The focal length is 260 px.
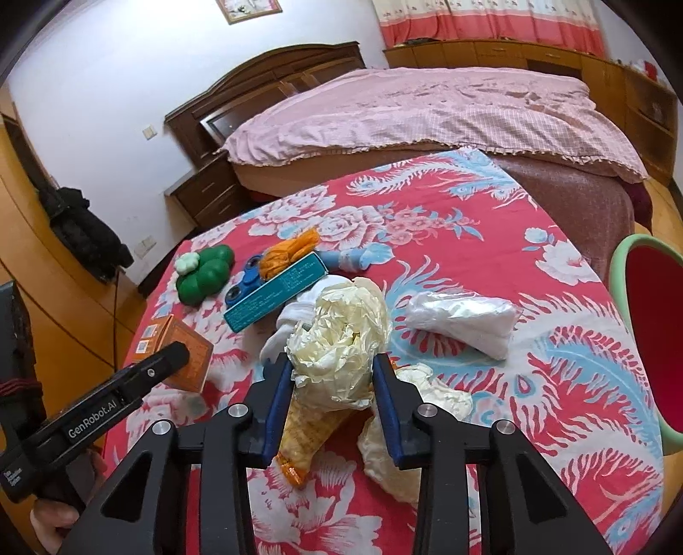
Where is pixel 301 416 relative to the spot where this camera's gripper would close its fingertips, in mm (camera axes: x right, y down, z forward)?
(-21, 36, 13)

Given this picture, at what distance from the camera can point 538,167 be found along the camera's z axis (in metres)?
0.408

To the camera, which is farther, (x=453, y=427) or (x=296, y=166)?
(x=296, y=166)

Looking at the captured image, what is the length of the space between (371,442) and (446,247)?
173 mm

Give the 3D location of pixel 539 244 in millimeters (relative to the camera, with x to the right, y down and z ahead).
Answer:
(179, -42, 179)

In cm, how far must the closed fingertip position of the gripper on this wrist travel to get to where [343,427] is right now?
5.5

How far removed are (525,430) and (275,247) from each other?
0.258 meters

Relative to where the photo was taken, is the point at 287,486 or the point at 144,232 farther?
the point at 144,232

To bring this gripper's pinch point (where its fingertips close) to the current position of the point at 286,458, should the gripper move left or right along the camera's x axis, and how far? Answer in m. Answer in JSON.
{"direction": "left", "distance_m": 0.031}

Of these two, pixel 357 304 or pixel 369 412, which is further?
pixel 369 412

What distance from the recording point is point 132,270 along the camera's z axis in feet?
4.921

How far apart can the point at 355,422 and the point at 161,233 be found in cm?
198.5

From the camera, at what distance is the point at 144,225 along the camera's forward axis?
1.467 m

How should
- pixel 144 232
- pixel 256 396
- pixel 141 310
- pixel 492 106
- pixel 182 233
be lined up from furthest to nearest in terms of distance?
1. pixel 182 233
2. pixel 144 232
3. pixel 141 310
4. pixel 492 106
5. pixel 256 396

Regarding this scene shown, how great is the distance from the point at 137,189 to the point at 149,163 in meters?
0.196

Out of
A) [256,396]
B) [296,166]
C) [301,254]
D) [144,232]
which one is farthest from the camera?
[144,232]

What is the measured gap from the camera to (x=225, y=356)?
0.229 metres

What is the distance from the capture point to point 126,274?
147.7 cm

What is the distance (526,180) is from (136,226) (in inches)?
82.09

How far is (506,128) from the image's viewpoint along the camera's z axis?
0.449 metres

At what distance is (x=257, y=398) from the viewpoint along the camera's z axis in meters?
0.086

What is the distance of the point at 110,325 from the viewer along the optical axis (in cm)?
82.6

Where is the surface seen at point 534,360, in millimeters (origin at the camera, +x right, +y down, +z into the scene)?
(126, 43, 129)

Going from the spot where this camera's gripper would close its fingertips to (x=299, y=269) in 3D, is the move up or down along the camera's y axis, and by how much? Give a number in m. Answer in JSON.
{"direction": "up", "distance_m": 0.054}

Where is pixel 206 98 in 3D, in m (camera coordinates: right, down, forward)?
(-0.930, -1.392, 1.346)

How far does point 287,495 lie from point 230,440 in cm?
11.2

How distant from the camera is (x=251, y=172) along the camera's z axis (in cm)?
131.6
